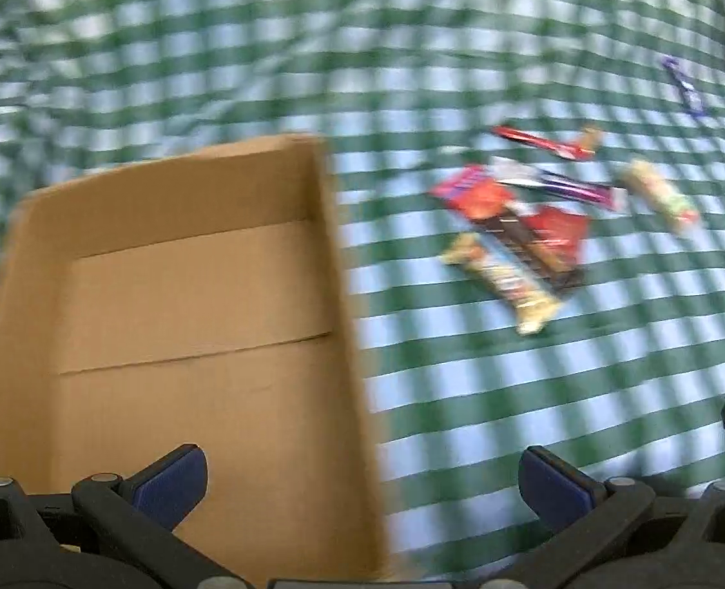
depth to the surface at (x=331, y=349) (cm) = 37.3
depth order the surface at (x=1, y=386) vs the open cardboard box at (x=174, y=290) - farther = open cardboard box at (x=174, y=290)
nearest pick (the surface at (x=84, y=314), the surface at (x=550, y=8)) = surface at (x=84, y=314)
camera depth of the surface at (x=127, y=61) (cm) = 51.7
measured distance the open cardboard box at (x=174, y=290) to the surface at (x=331, y=349) (cm) = 15.5
depth to the surface at (x=625, y=406) (cm) = 35.4
depth reading for the surface at (x=278, y=37) (cm) = 53.1
